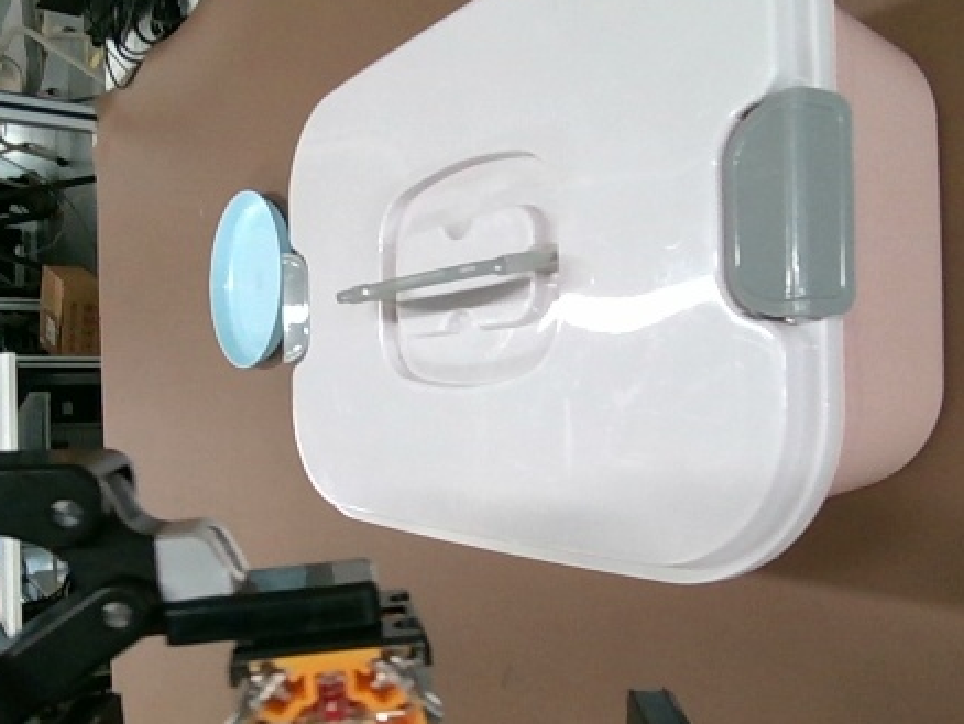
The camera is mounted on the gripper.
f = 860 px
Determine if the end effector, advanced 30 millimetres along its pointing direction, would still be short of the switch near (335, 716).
No
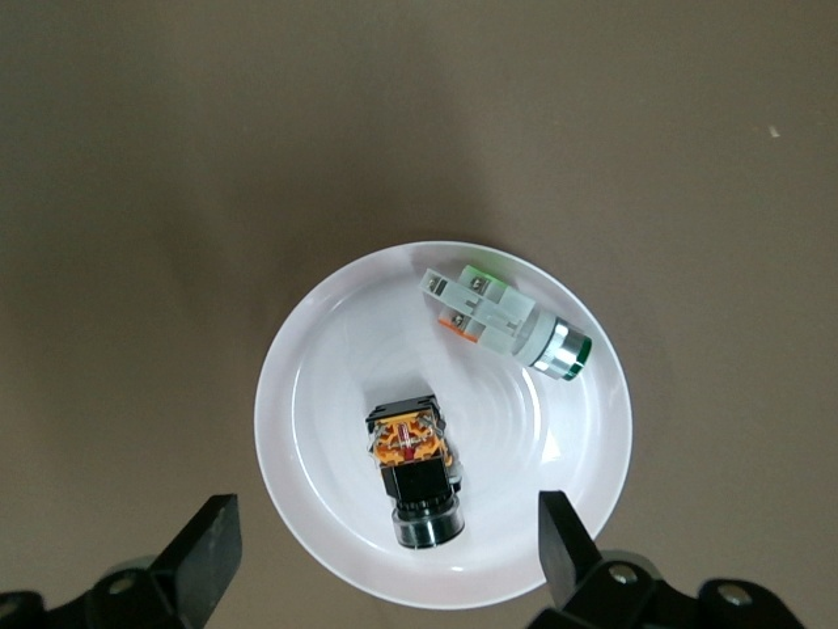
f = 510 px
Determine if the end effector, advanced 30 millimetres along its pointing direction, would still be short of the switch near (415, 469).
Yes
